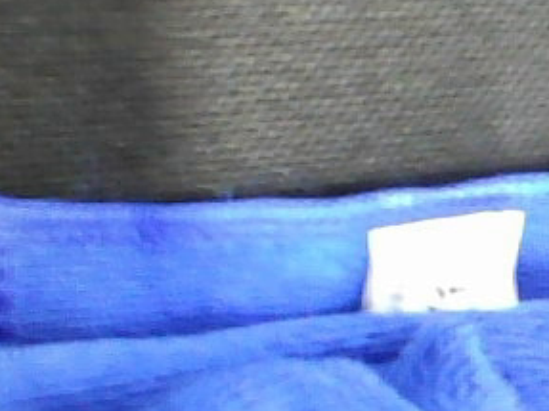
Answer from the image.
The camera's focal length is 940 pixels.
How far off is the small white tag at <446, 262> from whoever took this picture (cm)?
13.3 centimetres.
